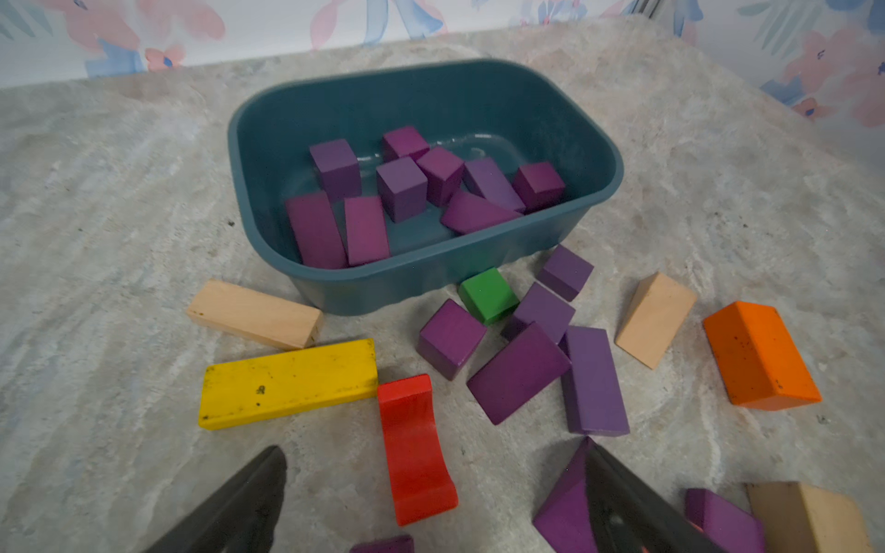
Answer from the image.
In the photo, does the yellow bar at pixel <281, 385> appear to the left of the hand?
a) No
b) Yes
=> b
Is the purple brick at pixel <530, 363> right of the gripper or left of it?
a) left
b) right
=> b
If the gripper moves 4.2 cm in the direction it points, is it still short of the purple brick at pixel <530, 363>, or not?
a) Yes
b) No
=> a
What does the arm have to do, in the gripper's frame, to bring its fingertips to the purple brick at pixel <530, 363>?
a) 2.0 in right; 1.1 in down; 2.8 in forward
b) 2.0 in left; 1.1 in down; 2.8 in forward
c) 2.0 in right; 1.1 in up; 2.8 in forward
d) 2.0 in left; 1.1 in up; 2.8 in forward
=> a
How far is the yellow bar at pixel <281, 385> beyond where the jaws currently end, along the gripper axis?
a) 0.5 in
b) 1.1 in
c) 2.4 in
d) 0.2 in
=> c
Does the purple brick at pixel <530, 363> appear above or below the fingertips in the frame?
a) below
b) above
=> b
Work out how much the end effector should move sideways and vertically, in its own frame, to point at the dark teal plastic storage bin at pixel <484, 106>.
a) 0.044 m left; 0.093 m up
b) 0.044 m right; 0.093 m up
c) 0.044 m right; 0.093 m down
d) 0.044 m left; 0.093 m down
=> b
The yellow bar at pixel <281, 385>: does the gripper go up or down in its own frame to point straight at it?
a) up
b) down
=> b
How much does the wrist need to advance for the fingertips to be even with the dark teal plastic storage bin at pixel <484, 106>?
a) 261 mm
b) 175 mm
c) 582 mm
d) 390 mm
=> a
